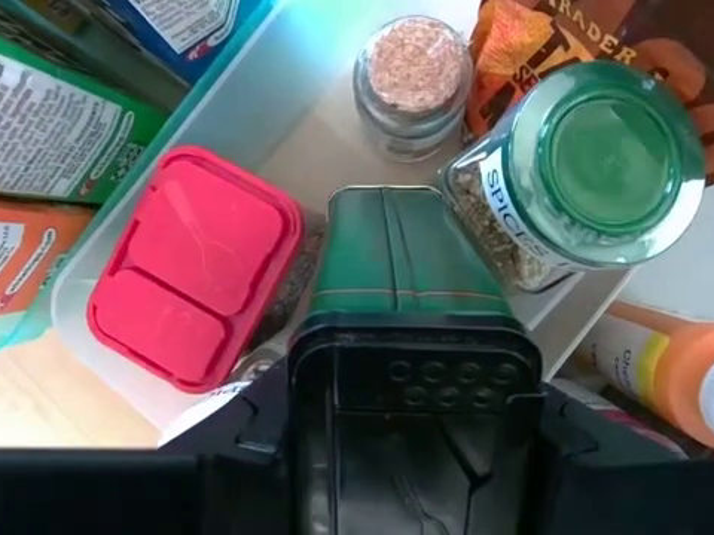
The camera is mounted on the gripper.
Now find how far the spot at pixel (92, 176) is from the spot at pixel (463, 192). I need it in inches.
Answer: 4.9
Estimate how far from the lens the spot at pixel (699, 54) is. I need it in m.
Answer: 0.099
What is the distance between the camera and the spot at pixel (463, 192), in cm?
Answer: 12.3
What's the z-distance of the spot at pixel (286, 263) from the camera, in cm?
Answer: 13.7
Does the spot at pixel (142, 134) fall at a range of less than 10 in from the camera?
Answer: Yes
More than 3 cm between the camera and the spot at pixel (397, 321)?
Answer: Yes
